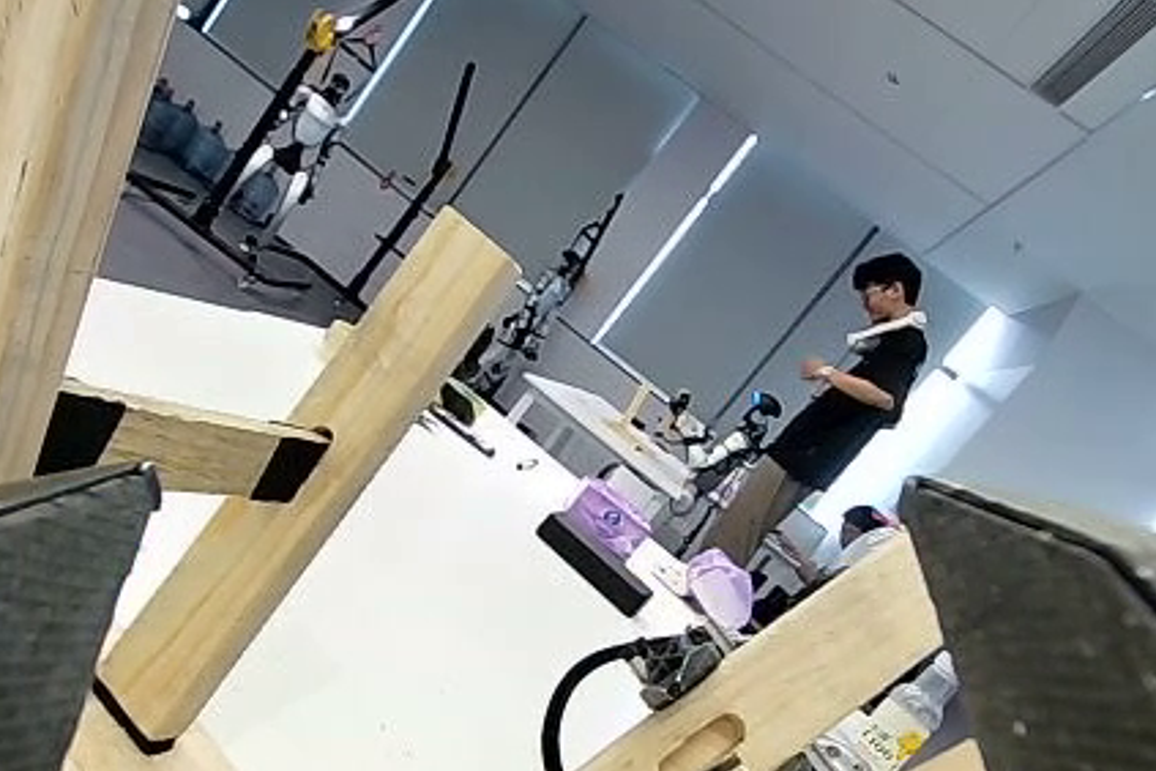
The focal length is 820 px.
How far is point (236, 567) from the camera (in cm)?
29.9
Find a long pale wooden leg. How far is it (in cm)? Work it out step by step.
Position in the image: (444, 293)
Endpoints: (126, 720), (486, 238)
Size in the image = sqrt((486 - 126)^2 + (720 - 238)^2) = 602 px
True size ≈ 21.7 cm
Distance = focal length * true size / size in the image = 820 * 21.7 / 602 = 29.6 cm
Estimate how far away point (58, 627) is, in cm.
8.0
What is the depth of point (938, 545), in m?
0.09
